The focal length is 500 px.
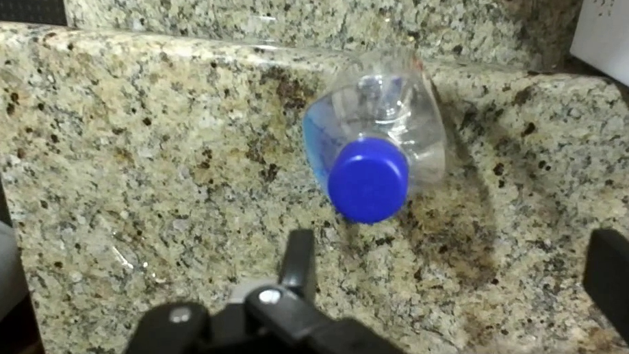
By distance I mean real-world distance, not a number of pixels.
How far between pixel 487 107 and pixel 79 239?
35.0 cm

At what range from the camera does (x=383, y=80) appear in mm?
232

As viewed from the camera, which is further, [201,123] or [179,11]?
[179,11]

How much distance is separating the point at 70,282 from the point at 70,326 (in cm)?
5.2

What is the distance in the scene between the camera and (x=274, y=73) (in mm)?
360

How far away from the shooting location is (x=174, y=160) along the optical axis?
400 millimetres

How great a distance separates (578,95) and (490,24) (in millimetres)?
130

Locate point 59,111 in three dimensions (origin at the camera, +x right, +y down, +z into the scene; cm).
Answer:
(-19.2, -4.9, 40.2)

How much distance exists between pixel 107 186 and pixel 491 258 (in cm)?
31.1

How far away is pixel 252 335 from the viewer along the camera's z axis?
0.11 metres

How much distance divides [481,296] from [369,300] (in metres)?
0.09

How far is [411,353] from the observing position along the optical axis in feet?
1.41

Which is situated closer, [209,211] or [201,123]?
[201,123]

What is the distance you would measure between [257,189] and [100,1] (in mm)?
242

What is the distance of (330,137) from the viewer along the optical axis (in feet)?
0.70

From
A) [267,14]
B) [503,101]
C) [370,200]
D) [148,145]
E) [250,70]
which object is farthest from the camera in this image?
[267,14]

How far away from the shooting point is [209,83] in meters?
0.37

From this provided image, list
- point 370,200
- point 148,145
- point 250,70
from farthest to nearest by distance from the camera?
point 148,145, point 250,70, point 370,200

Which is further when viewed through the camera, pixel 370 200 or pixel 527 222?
pixel 527 222

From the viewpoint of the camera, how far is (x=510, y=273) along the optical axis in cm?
38.4

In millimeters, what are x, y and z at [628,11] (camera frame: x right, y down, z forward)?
(201, -106, 310)

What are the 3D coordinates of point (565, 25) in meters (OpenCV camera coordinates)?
(0.214, -0.129, 0.417)

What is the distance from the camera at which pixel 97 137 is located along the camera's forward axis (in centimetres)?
40.5
